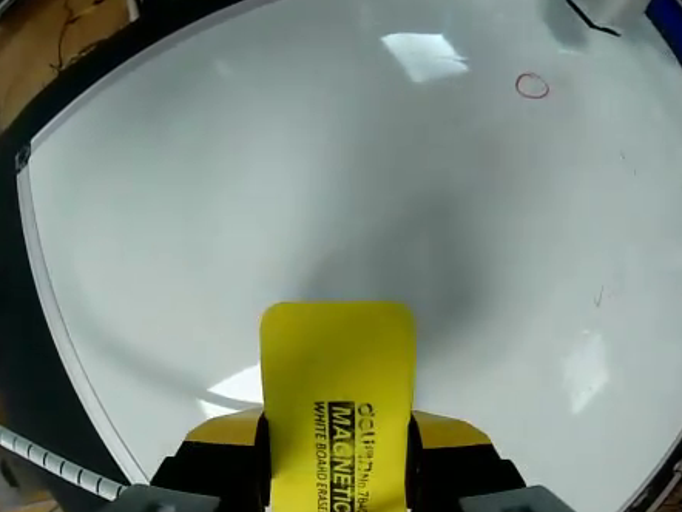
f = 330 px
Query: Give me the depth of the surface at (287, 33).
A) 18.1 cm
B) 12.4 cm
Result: A
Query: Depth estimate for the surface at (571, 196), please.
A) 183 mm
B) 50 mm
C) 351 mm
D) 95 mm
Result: A
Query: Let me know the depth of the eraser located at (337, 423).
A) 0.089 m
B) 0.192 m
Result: A
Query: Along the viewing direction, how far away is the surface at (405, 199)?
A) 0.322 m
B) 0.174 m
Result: B
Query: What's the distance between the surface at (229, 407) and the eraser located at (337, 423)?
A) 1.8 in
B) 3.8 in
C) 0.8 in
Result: B
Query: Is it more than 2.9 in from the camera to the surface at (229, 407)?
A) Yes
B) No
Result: A
